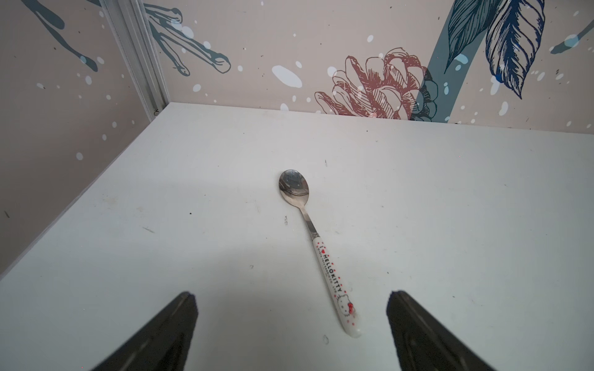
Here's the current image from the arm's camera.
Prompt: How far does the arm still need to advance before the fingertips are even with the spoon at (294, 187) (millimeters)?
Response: 158 millimeters

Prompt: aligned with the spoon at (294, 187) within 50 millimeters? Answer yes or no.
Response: yes

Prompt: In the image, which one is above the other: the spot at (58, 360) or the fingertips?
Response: the fingertips

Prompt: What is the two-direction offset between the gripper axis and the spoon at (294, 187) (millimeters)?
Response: right: 1 millimeter, then down: 31 millimeters

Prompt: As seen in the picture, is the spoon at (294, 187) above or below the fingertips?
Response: above

